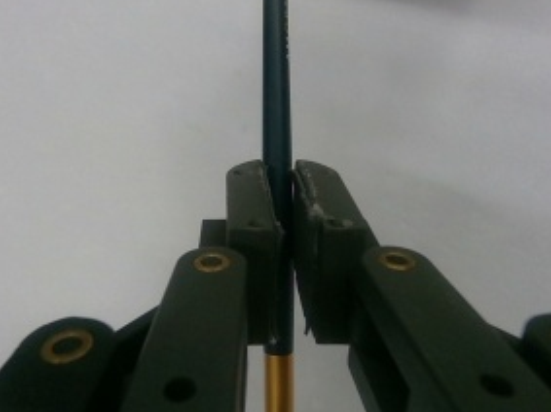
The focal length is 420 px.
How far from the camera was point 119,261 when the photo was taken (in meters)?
0.16

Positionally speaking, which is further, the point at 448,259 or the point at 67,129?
the point at 67,129

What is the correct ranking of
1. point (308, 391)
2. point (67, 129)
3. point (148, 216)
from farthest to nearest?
point (67, 129) > point (148, 216) > point (308, 391)

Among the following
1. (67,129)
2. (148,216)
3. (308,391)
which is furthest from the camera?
(67,129)

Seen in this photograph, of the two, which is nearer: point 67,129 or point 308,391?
point 308,391

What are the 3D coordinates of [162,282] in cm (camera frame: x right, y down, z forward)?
(-4.3, 2.9, 15.9)

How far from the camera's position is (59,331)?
2.29 inches

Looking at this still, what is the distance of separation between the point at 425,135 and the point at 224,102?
0.278 ft

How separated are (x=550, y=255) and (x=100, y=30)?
22.1 centimetres

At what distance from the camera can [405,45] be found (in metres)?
0.19

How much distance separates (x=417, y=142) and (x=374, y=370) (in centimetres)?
11.7

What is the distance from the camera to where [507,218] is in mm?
154

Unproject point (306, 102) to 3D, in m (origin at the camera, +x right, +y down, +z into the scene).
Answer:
(0.013, -0.044, 0.182)

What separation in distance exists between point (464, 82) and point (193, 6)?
0.13 metres

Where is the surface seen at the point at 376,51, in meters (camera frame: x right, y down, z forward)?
(0.044, -0.067, 0.188)

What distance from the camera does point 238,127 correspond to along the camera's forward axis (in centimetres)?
18.1

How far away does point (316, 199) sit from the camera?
9.0cm

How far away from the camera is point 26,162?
0.19 metres

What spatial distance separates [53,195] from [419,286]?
0.536 feet

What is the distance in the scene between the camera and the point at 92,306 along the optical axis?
158 millimetres

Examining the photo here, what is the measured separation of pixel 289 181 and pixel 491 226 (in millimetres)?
88

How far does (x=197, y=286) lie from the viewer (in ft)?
0.22
